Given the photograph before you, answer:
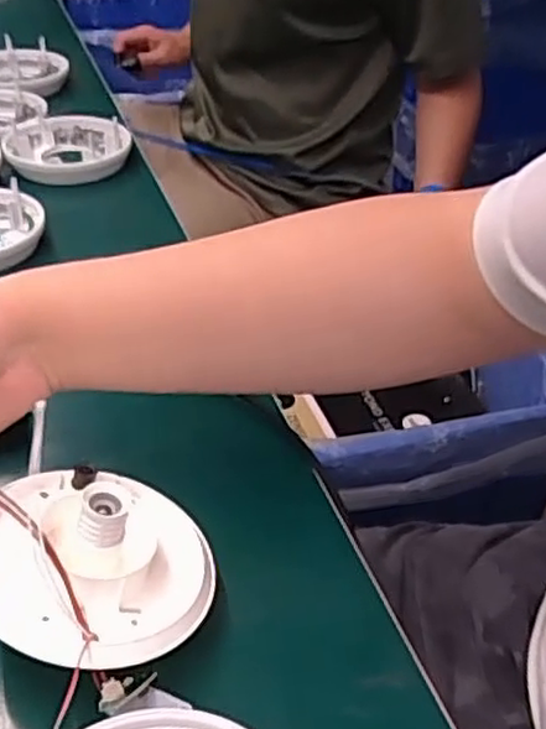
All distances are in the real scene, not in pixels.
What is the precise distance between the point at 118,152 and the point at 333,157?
0.364 m

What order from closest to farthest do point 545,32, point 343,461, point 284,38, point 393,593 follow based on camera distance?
point 393,593 < point 343,461 < point 284,38 < point 545,32

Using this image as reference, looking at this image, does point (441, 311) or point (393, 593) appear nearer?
point (441, 311)

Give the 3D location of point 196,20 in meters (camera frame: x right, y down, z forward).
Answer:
(-0.101, -0.452, 1.123)

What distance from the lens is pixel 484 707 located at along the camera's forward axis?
50.1 centimetres

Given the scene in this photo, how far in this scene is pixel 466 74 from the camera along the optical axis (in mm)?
1032

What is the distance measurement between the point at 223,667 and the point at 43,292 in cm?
21.0

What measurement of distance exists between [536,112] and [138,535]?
5.910 ft

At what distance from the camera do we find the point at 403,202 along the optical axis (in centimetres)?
44.5

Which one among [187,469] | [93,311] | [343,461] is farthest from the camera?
[343,461]

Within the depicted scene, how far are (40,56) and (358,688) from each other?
3.084 feet

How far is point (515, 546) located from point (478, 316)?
0.779 ft

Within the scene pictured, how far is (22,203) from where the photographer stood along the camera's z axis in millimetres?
762

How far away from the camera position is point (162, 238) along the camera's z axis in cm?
84.3

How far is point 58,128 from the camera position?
911 mm

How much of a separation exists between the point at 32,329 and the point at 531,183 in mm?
252

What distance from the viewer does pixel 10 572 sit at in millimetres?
385

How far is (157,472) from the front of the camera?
52.0 cm

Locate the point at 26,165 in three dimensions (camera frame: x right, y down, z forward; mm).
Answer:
(-244, -196, 833)

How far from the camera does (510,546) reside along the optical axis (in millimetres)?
594

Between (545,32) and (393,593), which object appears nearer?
(393,593)

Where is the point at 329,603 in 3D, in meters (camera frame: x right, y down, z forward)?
(0.032, 0.133, 0.444)

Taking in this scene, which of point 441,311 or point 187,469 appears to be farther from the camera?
point 187,469
